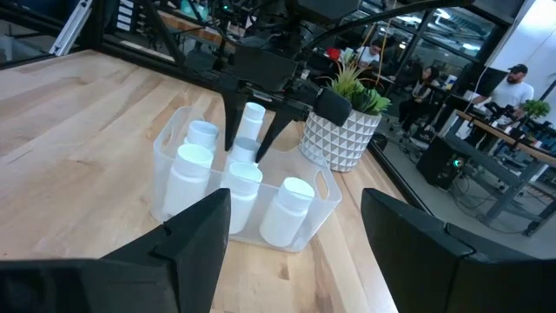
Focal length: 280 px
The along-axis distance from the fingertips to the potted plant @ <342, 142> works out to 41 centimeters.
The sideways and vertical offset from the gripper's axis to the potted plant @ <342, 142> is 11 centimeters to the right and 10 centimeters down.
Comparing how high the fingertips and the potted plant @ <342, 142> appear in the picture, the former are lower.
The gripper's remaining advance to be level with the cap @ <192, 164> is 14 centimeters.
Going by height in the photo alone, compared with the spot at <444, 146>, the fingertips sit lower.
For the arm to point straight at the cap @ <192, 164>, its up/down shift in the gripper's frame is 4 centimeters down.
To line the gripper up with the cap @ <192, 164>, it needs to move 9 centimeters to the left.
